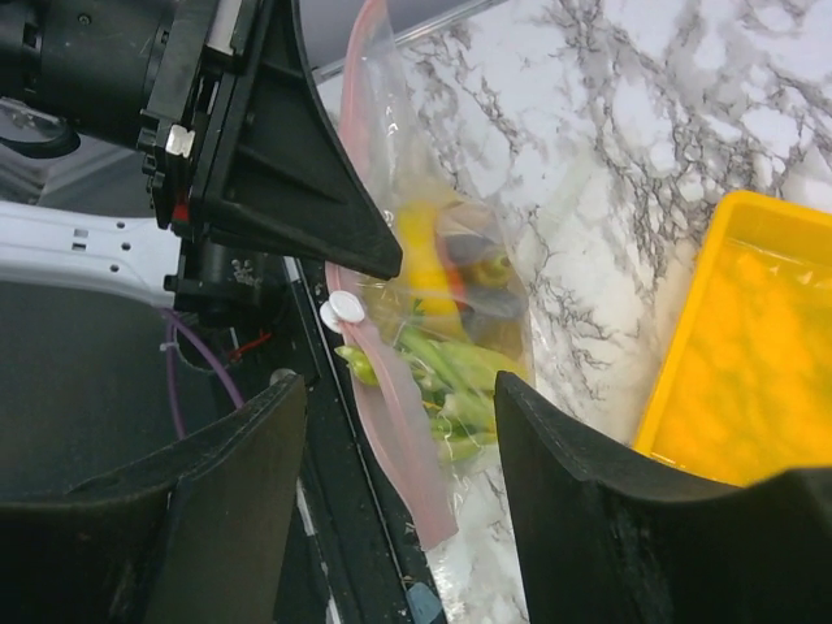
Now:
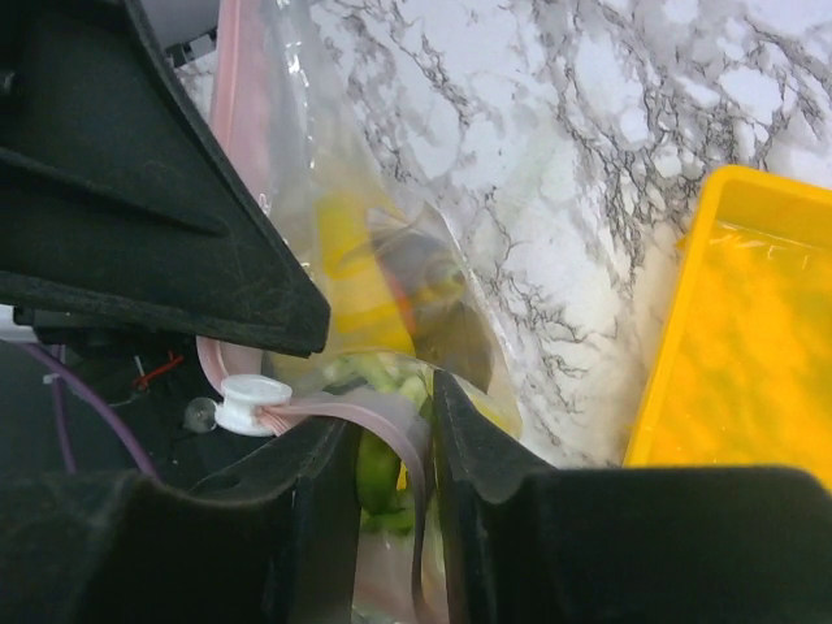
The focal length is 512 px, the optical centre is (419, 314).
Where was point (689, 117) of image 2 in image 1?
[713, 150]
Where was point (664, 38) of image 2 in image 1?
[693, 82]
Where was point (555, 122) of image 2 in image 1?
[593, 152]
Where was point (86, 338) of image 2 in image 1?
[208, 306]
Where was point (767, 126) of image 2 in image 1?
[784, 159]
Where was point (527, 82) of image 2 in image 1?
[570, 118]
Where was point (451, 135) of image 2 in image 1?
[502, 161]
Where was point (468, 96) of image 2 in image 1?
[518, 129]
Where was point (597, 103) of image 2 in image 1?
[630, 137]
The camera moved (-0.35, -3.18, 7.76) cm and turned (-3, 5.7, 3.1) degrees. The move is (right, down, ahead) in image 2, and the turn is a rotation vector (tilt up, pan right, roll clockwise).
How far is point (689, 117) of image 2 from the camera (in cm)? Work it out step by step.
Match in image 1: (713, 150)
Lens distortion: small
Corrected for the turn = (713, 150) rotated by (3, -5.7, -3.1) degrees = (644, 115)
Parallax in x = 644 - 689 = -45 px
Pixels from centre = 644 - 419 = 225 px
Depth = (focal length * move right - pixels from centre * move ahead) / parallax = (512 * (-0.35) - 225 * 7.76) / (-45) = (-179.2 - 1746) / (-45) = -1925.2 / (-45) = 42.8 cm
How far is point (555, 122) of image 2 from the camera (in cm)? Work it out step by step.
Match in image 1: (593, 152)
Lens distortion: small
Corrected for the turn = (593, 152) rotated by (3, -5.7, -3.1) degrees = (531, 119)
Parallax in x = 531 - 555 = -24 px
Pixels from centre = 531 - 419 = 112 px
Depth = (focal length * move right - pixels from centre * move ahead) / parallax = (512 * (-0.35) - 112 * 7.76) / (-24) = (-179.2 - 869.12) / (-24) = -1048.32 / (-24) = 43.7 cm
